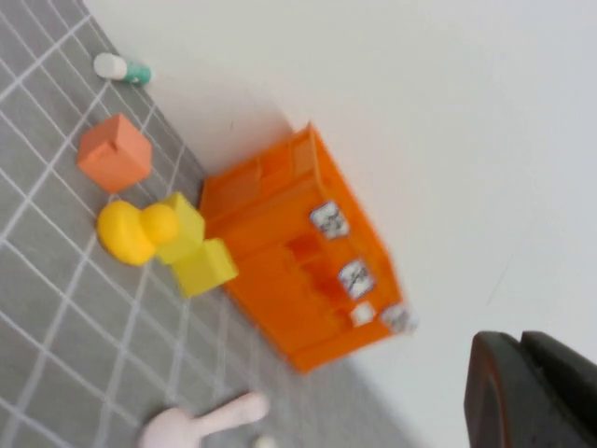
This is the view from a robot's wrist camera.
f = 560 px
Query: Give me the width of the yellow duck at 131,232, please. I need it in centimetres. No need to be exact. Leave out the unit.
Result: 5
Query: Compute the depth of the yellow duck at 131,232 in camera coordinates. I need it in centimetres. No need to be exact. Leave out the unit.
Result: 39
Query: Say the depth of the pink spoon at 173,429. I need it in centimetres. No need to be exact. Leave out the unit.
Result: 36
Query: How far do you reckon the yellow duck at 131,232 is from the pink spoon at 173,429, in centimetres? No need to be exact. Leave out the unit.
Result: 13
